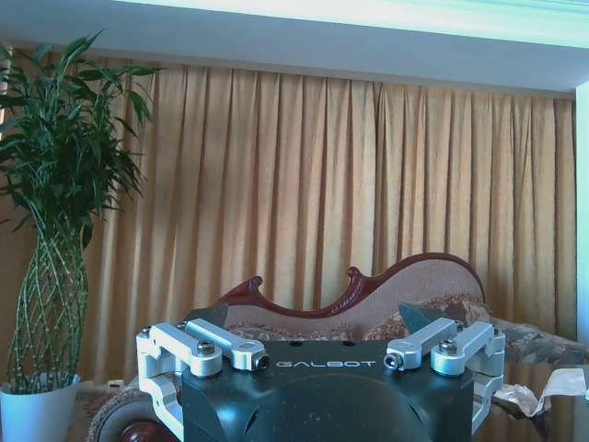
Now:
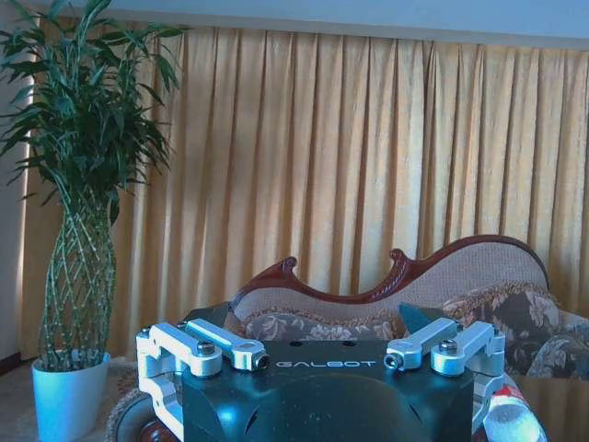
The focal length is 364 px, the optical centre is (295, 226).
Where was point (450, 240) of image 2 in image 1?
[401, 258]
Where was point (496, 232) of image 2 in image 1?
[442, 250]
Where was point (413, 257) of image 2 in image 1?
[369, 274]
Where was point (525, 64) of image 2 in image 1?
[461, 104]
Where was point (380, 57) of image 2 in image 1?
[336, 95]
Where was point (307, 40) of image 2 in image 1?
[270, 78]
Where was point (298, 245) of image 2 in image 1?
[264, 265]
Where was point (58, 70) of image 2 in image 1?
[37, 105]
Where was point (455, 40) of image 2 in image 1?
[402, 82]
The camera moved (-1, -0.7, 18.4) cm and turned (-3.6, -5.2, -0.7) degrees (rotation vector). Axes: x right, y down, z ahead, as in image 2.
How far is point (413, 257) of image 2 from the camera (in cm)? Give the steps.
In image 1: (369, 274)
Lens distortion: small
Without the rotation = (369, 274) rotated by (3.6, 5.2, 0.7) degrees = (403, 253)
Parallax in x = 403 - 413 = -10 px
Pixels from centre = 403 - 295 = 108 px
Depth = (focal length * move right - pixels from centre * move ahead) / parallax = (364 * (-1) - 108 * 18.4) / (-10) = (-364 - 1987.2) / (-10) = -2351.2 / (-10) = 235.1 cm
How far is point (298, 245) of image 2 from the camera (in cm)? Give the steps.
In image 1: (264, 265)
Lens distortion: small
Without the rotation = (264, 265) rotated by (3.6, 5.2, 0.7) degrees = (297, 242)
Parallax in y = 242 - 245 = -3 px, too small to triangulate
Depth by eye ≈ 243.8 cm
